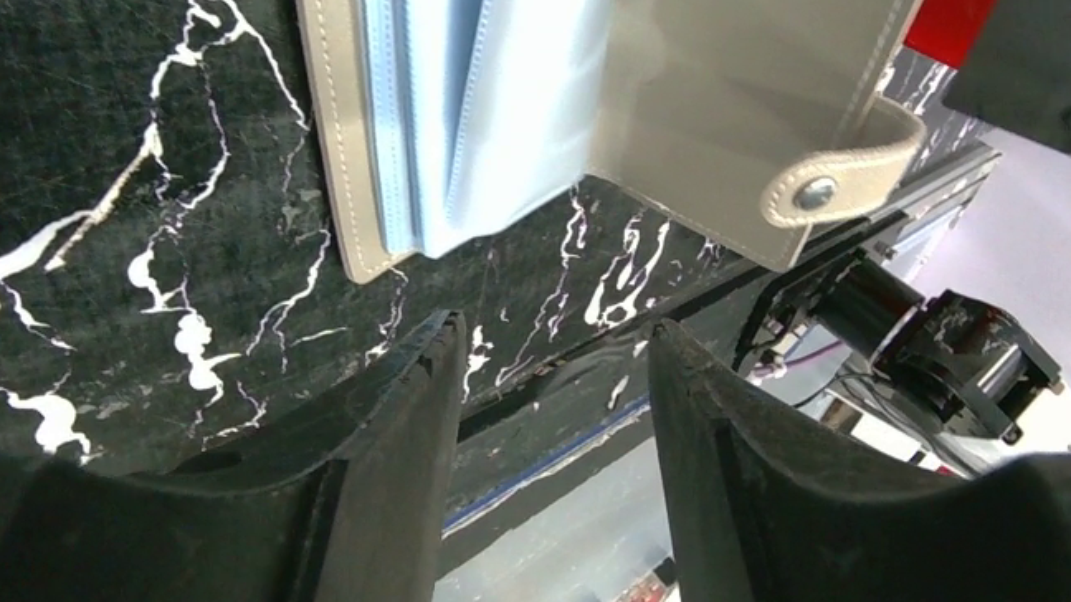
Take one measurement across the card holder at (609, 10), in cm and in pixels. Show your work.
Real size ~ 12.6 cm
Edges: (310, 66), (896, 45)
Size in pixels = sqrt((896 - 310)**2 + (66 - 45)**2) = 586 px
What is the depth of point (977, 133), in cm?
61.3
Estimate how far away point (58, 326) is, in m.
0.150
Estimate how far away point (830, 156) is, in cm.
14.8
